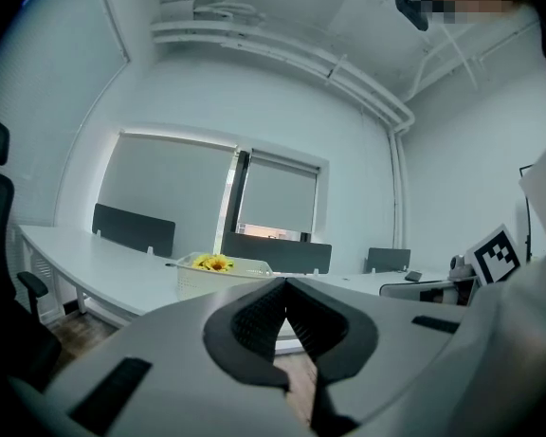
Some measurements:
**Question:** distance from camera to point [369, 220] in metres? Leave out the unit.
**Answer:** 1.28

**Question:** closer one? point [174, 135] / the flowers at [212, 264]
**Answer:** flowers at [212, 264]

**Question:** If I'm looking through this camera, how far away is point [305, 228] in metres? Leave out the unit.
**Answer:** 1.32

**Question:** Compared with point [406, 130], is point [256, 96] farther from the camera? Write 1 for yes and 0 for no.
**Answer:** 0

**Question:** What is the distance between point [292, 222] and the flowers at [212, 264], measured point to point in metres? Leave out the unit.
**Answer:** 0.89

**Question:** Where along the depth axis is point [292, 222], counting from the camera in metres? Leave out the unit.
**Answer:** 1.29

